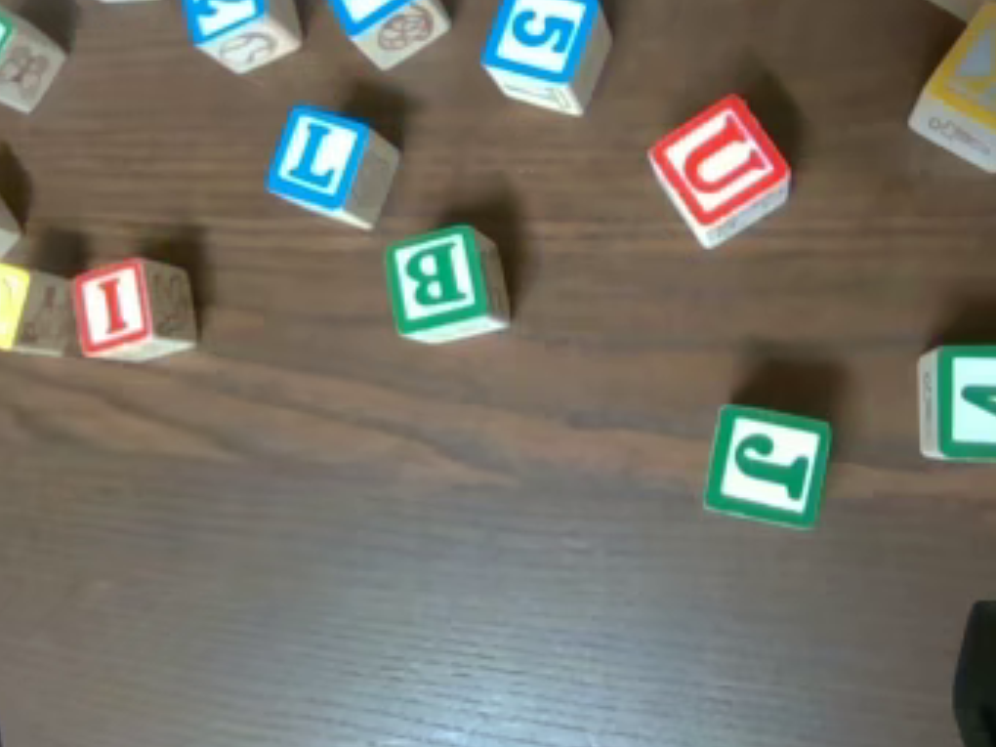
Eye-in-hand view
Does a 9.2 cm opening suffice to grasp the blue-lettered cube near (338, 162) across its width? Yes.
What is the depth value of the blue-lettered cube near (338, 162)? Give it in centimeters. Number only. 31.2
